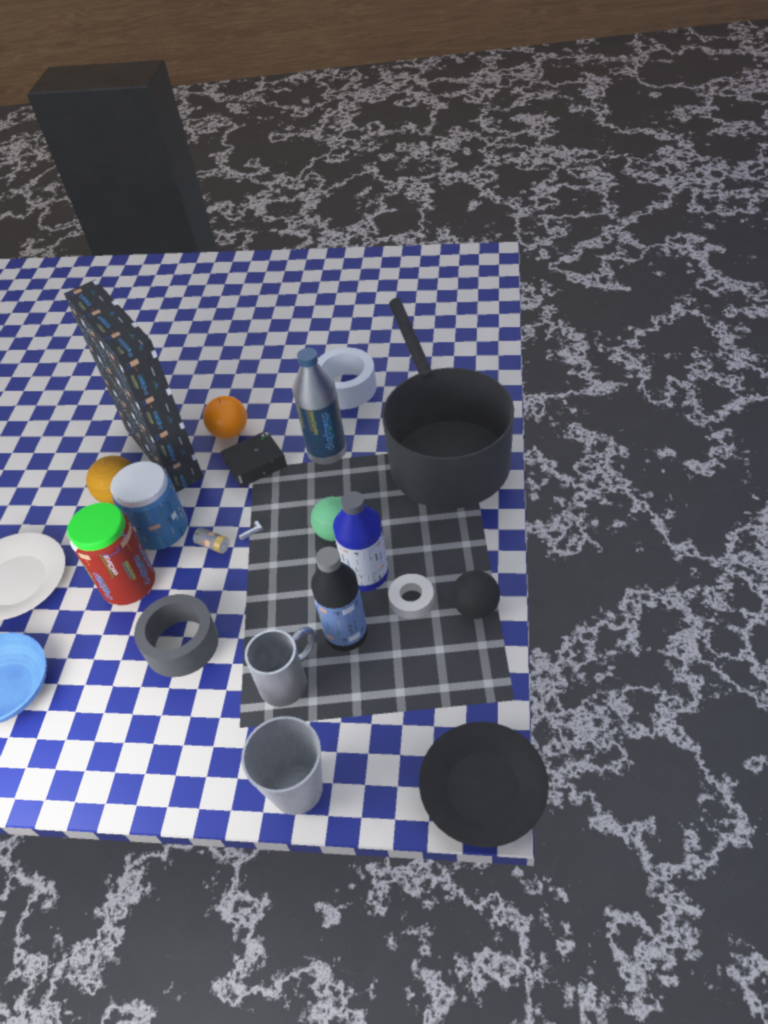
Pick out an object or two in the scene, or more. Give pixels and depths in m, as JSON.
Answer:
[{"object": "plate", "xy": [483, 784], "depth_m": 1.012}]

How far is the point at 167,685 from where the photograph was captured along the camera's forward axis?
3.757ft

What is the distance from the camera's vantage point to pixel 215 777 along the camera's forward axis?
1054 mm

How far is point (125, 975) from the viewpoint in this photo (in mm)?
1492

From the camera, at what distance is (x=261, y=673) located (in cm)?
104.4

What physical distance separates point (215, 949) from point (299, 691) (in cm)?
70.6

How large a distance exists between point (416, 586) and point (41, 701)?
53.8 centimetres

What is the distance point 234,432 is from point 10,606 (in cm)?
44.1

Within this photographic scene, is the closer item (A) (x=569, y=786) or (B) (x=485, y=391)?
(B) (x=485, y=391)

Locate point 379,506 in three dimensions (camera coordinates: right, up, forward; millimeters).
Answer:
(-7, 9, 1315)

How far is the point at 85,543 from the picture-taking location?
1.128 m

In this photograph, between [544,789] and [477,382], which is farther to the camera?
[477,382]

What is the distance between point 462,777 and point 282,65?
3739mm

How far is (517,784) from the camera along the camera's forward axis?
1008mm

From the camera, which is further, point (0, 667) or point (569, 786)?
point (569, 786)

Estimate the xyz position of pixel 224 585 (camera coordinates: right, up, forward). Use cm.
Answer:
(-23.6, -10.9, 124.5)

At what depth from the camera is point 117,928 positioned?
5.065 feet

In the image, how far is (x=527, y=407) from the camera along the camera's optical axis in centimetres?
231.9
